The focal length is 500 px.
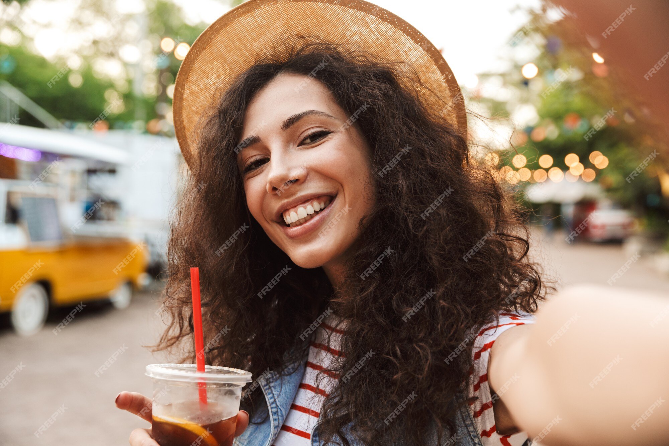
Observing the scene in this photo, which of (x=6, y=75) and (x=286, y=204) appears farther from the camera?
(x=6, y=75)

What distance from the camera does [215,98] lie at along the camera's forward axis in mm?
2045

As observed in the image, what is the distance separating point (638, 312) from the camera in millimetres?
670

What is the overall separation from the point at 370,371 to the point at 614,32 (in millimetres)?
1167

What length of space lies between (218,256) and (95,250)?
23.0 ft

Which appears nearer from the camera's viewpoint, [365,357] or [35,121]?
[365,357]

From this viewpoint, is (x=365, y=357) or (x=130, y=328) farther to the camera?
(x=130, y=328)

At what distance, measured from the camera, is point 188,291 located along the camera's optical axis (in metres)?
2.05

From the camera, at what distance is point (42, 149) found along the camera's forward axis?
315 inches

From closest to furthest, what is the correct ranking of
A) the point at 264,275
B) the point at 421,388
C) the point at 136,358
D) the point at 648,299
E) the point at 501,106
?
the point at 648,299
the point at 421,388
the point at 264,275
the point at 136,358
the point at 501,106

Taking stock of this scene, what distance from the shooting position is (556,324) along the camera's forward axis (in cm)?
76

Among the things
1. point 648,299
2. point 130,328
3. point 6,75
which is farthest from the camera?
point 6,75

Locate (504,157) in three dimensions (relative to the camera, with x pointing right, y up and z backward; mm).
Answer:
(713, 276, -2086)

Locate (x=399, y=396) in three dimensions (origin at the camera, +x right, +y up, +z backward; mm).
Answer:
(173, -461, -1322)

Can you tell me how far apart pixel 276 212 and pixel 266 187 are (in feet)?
0.30

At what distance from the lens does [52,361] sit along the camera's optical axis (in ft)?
20.1

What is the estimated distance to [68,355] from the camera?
21.2 feet

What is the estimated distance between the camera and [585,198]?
33.6 meters

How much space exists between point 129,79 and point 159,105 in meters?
10.1

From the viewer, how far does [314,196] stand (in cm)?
159

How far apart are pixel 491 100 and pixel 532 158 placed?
37.4 feet

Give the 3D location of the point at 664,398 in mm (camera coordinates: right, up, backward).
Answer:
(426, -226, -644)

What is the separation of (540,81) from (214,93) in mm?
11787
